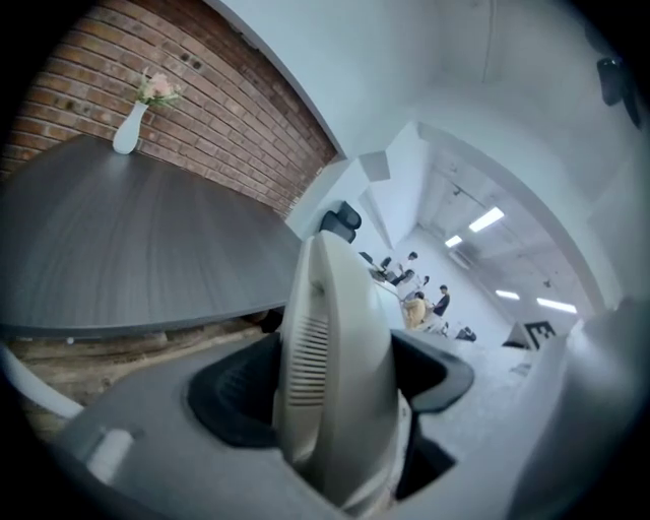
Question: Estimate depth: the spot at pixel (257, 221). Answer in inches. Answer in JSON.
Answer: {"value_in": 28.5}

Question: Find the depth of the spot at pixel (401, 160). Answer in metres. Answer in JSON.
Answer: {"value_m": 1.248}

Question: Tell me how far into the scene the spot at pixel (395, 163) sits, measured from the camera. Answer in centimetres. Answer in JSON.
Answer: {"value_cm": 121.0}

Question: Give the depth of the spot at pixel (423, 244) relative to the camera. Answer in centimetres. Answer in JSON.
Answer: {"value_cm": 505.6}

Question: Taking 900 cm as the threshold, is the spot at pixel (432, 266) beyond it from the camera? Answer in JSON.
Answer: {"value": false}

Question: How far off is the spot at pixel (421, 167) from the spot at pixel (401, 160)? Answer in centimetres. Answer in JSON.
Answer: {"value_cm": 154.6}

